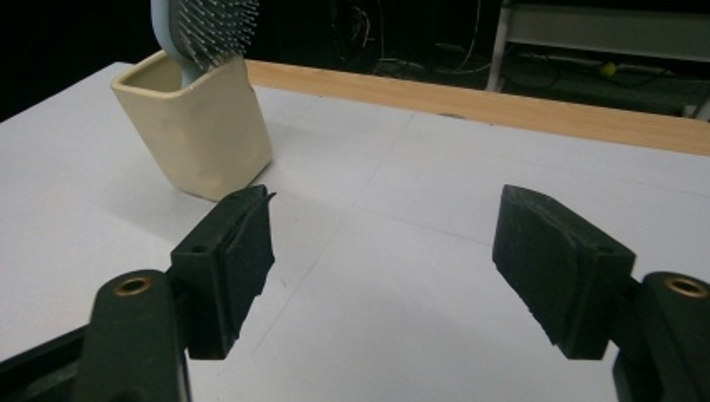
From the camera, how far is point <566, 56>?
176.7 centimeters

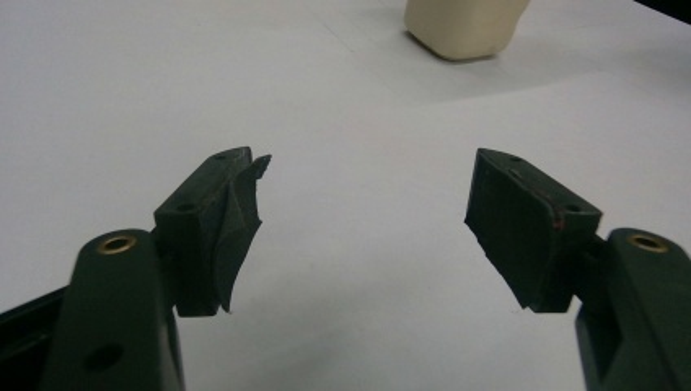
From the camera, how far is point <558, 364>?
13.9 centimeters

